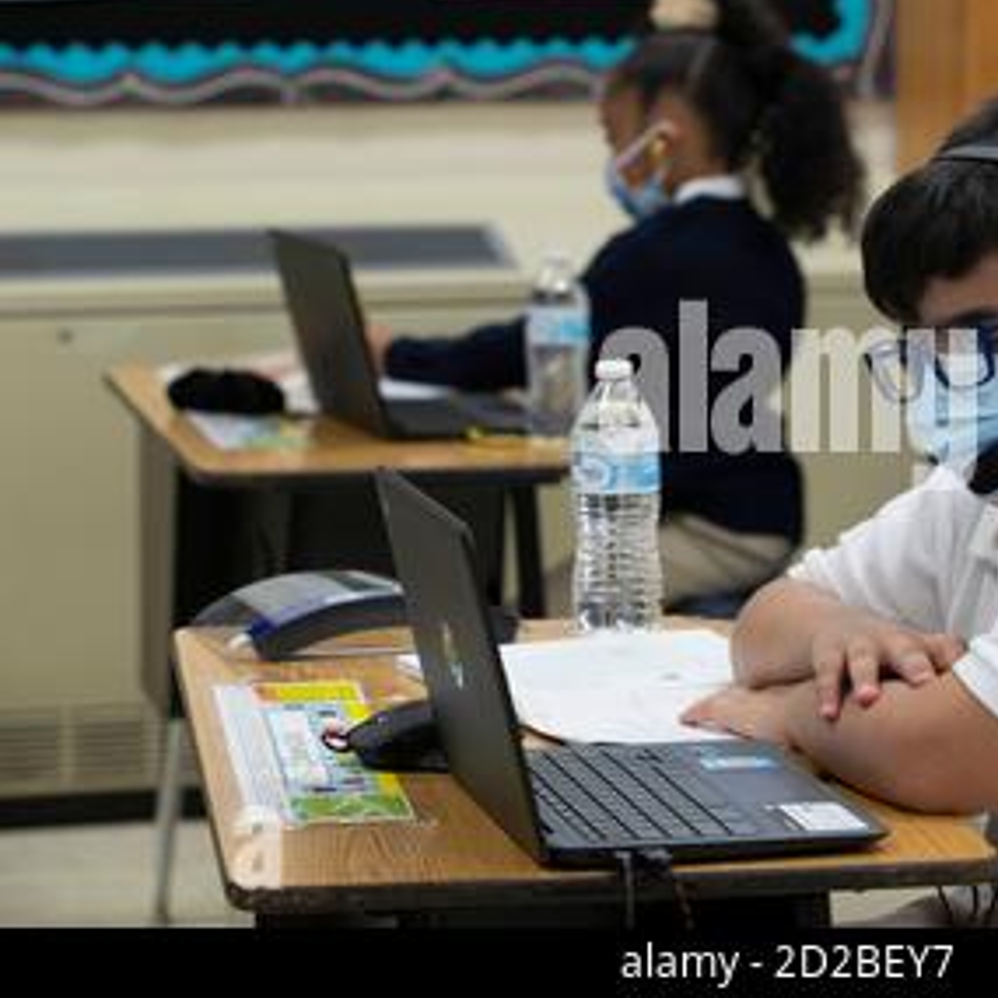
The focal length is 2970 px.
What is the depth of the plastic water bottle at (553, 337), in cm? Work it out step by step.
Opposite edges: (556, 257), (556, 436)
Physical size ≈ 25.8 cm
Size in the image = 436 − 257 = 179 px
Distance = focal length × physical size / size in the image = 2970 × 25.8 / 179 = 428.1 cm
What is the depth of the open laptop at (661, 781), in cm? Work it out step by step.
Opposite edges: (377, 475), (881, 839)
Physical size ≈ 45.1 cm
Size in the image = √((881 − 377)² + (839 − 475)²) = 622 px
Distance = focal length × physical size / size in the image = 2970 × 45.1 / 622 = 215.3 cm
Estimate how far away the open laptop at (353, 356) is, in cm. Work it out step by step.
Opposite edges: (275, 229), (508, 433)
Physical size ≈ 42.9 cm
Size in the image = √((508 − 275)² + (433 − 229)²) = 310 px
Distance = focal length × physical size / size in the image = 2970 × 42.9 / 310 = 411.0 cm
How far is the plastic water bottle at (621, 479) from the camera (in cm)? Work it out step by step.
Opposite edges: (615, 358), (615, 631)
Physical size ≈ 31.7 cm
Size in the image = 631 − 358 = 273 px
Distance = focal length × physical size / size in the image = 2970 × 31.7 / 273 = 344.9 cm
